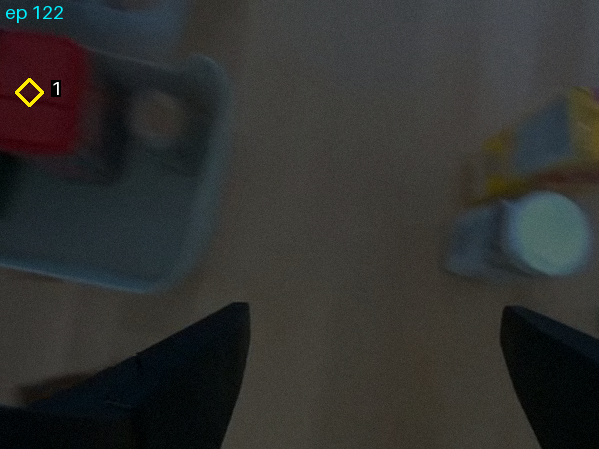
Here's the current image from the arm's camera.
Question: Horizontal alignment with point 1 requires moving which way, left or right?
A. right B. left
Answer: B

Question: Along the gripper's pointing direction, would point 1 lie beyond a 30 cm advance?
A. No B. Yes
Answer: A

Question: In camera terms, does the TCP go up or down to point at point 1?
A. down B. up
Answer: B

